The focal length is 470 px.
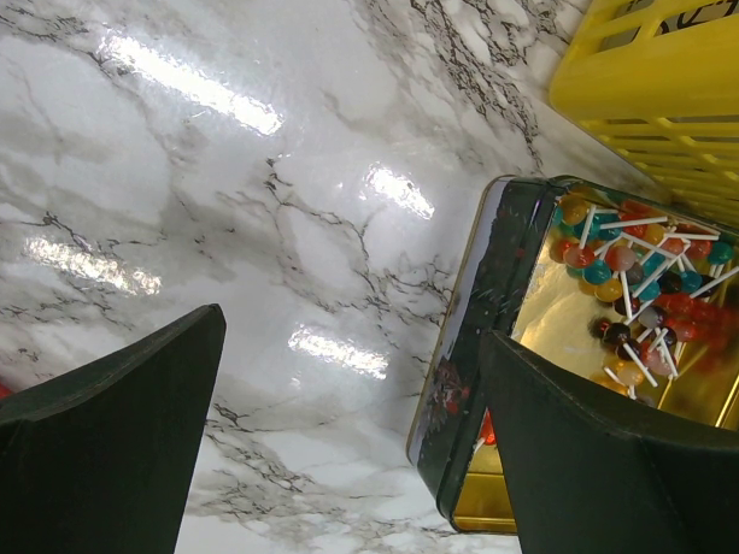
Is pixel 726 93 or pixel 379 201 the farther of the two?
pixel 379 201

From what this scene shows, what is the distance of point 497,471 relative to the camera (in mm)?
281

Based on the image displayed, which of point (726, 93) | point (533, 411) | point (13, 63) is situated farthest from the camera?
point (13, 63)

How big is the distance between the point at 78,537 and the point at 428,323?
0.629 feet

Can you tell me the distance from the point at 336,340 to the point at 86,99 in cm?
14.9

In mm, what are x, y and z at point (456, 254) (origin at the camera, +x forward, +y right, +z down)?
(244, 45, -11)

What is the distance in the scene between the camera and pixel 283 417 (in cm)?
23.9

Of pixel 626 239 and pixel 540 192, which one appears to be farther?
pixel 626 239

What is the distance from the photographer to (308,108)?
0.679 ft

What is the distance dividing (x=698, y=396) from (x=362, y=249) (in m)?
0.24

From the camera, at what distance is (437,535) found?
0.29 m

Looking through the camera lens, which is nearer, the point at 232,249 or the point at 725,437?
the point at 725,437

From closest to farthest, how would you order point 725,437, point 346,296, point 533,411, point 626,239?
1. point 725,437
2. point 533,411
3. point 346,296
4. point 626,239

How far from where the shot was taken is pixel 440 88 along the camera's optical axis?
0.725 ft

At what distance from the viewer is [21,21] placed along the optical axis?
17.2 centimetres

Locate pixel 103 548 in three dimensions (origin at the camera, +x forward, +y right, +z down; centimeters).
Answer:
(8.2, -4.8, 4.9)

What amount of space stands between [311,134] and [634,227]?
0.579ft

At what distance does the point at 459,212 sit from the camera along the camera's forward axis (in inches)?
9.41

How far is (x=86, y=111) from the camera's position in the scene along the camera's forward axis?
0.603 feet

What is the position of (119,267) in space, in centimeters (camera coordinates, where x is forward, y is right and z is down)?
(20.1, -10.7, -0.4)

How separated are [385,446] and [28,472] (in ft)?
0.70

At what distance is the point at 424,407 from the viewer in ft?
0.83

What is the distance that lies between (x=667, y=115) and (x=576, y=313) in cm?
13.0
